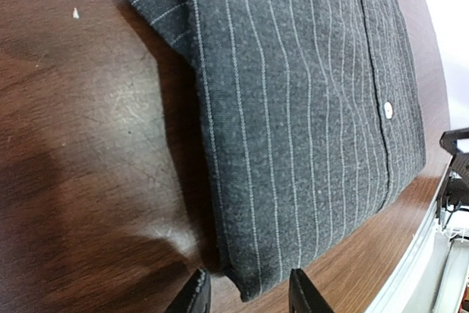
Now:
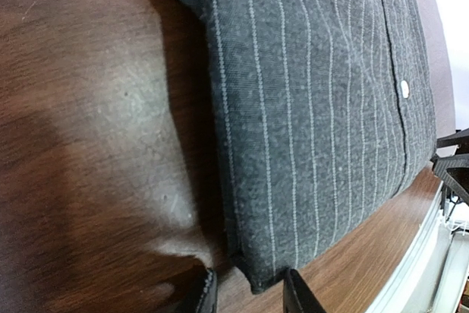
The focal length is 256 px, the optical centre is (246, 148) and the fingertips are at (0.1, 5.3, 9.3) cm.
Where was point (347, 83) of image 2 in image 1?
[325, 115]
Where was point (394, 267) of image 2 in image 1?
[387, 276]
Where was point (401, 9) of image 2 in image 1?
[386, 31]
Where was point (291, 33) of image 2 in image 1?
[271, 76]
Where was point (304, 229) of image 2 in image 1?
[287, 245]
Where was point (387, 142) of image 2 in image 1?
[368, 163]
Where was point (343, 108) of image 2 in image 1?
[321, 137]
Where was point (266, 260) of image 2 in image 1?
[252, 272]
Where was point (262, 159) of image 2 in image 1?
[245, 189]
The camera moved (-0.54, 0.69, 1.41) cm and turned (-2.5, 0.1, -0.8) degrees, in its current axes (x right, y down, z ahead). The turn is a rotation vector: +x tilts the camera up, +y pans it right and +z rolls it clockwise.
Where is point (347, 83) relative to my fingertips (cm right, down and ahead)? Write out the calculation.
In image 1: (325, 115)
Lens distortion: too large to triangulate
Depth by eye: about 10.1 cm
Right of the camera: about 4.3 cm
Down from the camera: about -2.7 cm
Offset = (right, down, depth) - fingertips = (4.3, -2.7, 10.1) - (0.1, 5.3, 9.3) = (4.2, -8.0, 0.8) cm
Between the fingers? no
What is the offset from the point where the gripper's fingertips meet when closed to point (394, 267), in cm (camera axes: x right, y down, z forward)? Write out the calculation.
In image 1: (387, 276)
Lens distortion: too large to triangulate
Depth by eye: about 23.9 cm
Right of the camera: about 17.0 cm
Down from the camera: about 13.6 cm
Offset = (right, down, depth) - fingertips = (17.0, 13.6, 23.9) - (0.1, 5.3, 9.3) = (16.9, 8.3, 14.6) cm
Between the fingers? no
